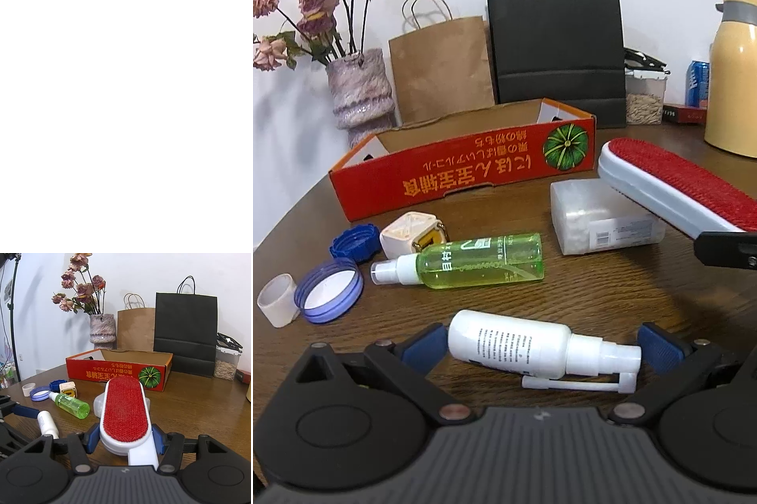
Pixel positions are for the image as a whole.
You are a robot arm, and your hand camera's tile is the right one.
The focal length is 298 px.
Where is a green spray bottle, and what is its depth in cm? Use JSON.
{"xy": [481, 261], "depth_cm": 18.9}
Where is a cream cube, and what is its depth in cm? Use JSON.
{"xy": [411, 237], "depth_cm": 20.9}
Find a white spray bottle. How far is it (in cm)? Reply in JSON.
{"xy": [513, 345], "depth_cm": 12.9}
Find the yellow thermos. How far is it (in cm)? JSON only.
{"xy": [744, 77], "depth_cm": 34.5}
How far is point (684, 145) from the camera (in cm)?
46.5
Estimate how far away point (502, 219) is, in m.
0.286
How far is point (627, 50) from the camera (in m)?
0.492
